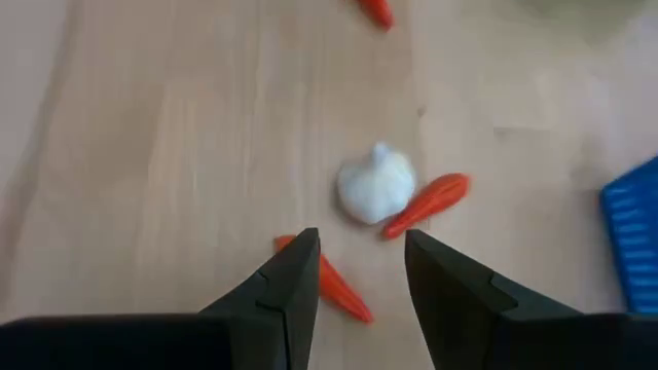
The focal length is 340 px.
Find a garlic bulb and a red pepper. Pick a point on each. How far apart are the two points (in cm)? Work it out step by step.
Garlic bulb: at (375, 185), depth: about 14.7 cm
Red pepper: at (337, 286), depth: about 14.9 cm
Difference in the image plane: about 4.8 cm
Depth difference = 14.9 - 14.7 = 0.2 cm
Distance = sqrt(difference in the image plane^2 + depth difference^2) = sqrt(4.8^2 + 0.2^2) = 4.8 cm
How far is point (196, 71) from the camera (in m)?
0.177
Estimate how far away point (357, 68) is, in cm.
19.6
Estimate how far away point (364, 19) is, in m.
0.208
